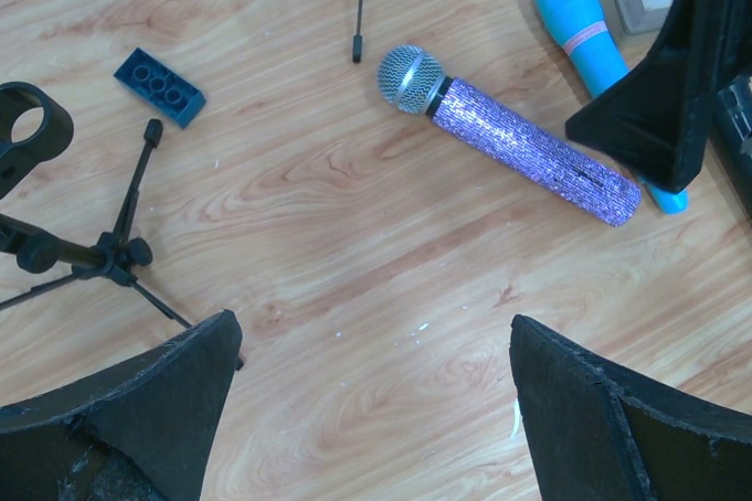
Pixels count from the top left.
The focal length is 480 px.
[request] the blue toy brick, width
Reply in plain English.
[reply] From the image, the width of the blue toy brick is estimated at 1.3 inches.
[request] The length of the blue toy brick is what? Reply in plain English.
[reply] In real life, the blue toy brick is about 2.8 inches long.
[request] Given the small black tripod stand and the blue toy brick, return the one closer to the camera. Reply in plain English.
[reply] Weighing the small black tripod stand against the blue toy brick for camera distance, the nearer is the small black tripod stand.
